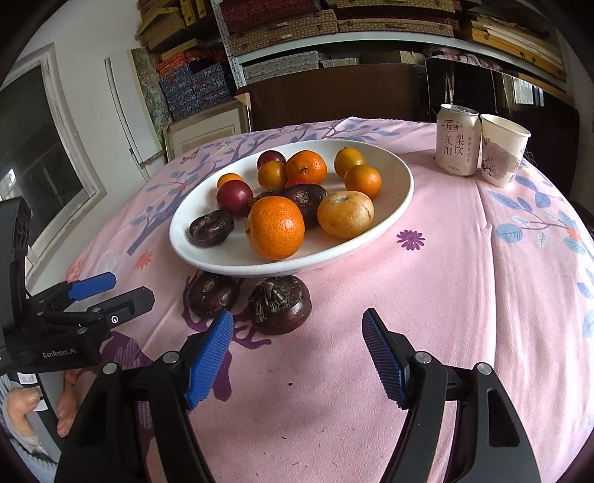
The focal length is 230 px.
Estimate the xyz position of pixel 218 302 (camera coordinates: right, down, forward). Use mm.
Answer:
(-57, 35, 155)

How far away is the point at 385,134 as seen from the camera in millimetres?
361

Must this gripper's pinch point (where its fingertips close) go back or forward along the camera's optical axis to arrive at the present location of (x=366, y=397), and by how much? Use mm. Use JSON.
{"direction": "back", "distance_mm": 22}

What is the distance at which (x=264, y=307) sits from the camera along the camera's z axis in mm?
138

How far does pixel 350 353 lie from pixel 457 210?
179 millimetres

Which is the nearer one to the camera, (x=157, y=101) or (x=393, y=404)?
(x=393, y=404)

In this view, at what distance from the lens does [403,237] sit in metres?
0.18

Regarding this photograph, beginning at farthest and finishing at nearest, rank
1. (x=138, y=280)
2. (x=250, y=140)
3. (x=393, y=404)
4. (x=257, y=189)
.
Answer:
(x=250, y=140) → (x=257, y=189) → (x=138, y=280) → (x=393, y=404)

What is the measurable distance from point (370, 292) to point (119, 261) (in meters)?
0.33

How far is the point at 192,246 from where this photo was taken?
197mm

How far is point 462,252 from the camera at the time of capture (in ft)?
0.51

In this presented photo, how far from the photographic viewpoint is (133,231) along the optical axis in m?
0.31

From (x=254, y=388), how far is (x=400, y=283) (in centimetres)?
12.3

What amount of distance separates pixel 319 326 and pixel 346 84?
105.5 cm

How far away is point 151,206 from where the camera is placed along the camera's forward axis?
1.176 ft

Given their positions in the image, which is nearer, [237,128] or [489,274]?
[489,274]

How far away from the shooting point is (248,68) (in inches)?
34.68

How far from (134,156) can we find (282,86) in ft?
3.15

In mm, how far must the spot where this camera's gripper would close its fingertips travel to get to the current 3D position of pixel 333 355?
33

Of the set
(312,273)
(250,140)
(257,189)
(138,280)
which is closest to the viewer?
(312,273)

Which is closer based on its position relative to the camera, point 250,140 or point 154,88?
point 250,140

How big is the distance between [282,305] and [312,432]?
7.9cm

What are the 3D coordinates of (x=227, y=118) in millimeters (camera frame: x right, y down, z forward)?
(-374, -708, 1011)

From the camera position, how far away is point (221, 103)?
0.99m

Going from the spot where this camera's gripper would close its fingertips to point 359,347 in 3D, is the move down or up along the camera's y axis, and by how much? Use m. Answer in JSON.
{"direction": "down", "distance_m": 0.022}

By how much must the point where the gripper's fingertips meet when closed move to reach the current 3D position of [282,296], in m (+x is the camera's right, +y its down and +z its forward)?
(-0.011, -0.011, 0.007)

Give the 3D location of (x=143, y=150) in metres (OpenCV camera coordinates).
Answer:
(-0.978, -0.646, 1.086)
